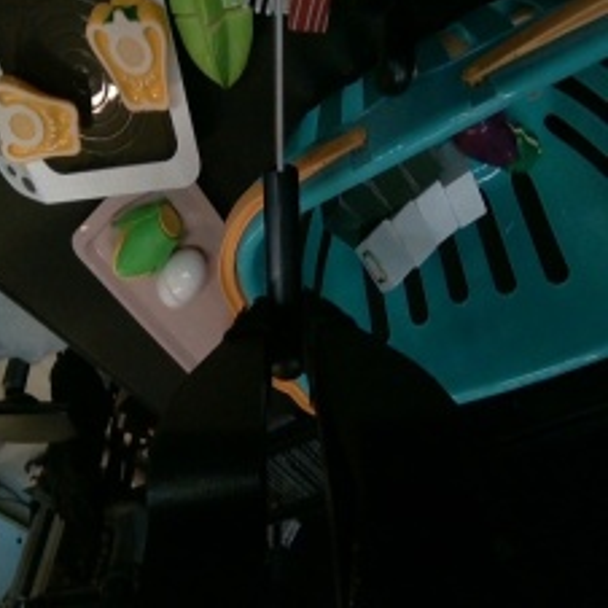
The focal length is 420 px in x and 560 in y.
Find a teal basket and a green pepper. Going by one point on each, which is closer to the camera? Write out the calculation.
Teal basket: pixel (517, 297), depth ≈ 31.5 cm
Green pepper: pixel (213, 22), depth ≈ 27.0 cm
Comparison: 27.0 < 31.5
Closer to the camera: green pepper
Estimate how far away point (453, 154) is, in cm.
33.0
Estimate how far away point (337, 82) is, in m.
0.33
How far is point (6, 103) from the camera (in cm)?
29.0
